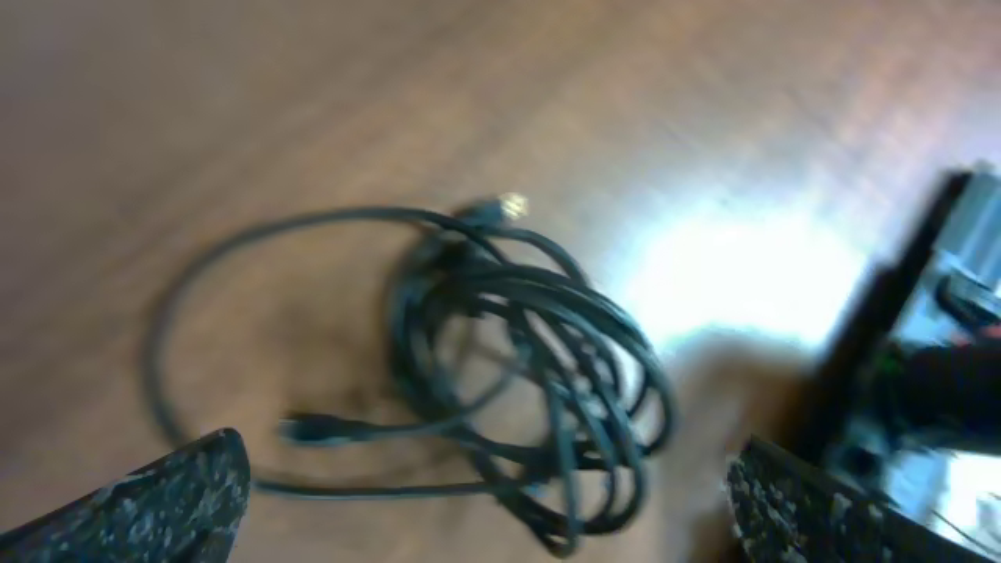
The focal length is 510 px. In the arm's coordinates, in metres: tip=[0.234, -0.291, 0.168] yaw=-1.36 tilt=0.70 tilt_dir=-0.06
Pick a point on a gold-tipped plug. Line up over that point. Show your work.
Gold-tipped plug: pixel (509, 205)
Going straight down, the gripper lands at: (423, 417)
Error right in the image ≈ 0.045 m
Error up in the image ≈ 0.121 m
Image right, in the arm's axes = (cos(yaw), sin(yaw)) = (cos(-1.36), sin(-1.36)) = (0.209, -0.978)
Image up, in the arm's axes = (-sin(yaw), cos(yaw)) = (0.978, 0.209)
Move = error right × image right + error up × image up = 0.045 × (0.209, -0.978) + 0.121 × (0.978, 0.209) = (0.128, -0.019) m
Target = tip + move = (0.234, -0.291) + (0.128, -0.019) = (0.362, -0.310) m
Distance to move = √(0.128² + (-0.019)²) = 0.129 m
Lined up before the move (within 0.02 m)? 0.129 ≥ 0.02, so no
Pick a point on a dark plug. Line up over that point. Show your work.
Dark plug: pixel (305, 426)
Going straight down, the gripper lands at: (423, 417)
Error right in the image ≈ -0.058 m
Error up in the image ≈ -0.004 m
Image right, in the arm's axes = (cos(yaw), sin(yaw)) = (cos(-1.36), sin(-1.36)) = (0.209, -0.978)
Image up, in the arm's axes = (-sin(yaw), cos(yaw)) = (0.978, 0.209)
Move = error right × image right + error up × image up = -0.058 × (0.209, -0.978) + (-0.004) × (0.978, 0.209) = (-0.016, 0.056) m
Target = tip + move = (0.234, -0.291) + (-0.016, 0.056) = (0.218, -0.235) m
Distance to move = √((-0.016)² + 0.056²) = 0.058 m
Lined up before the move (within 0.02 m)? 0.058 ≥ 0.02, so no
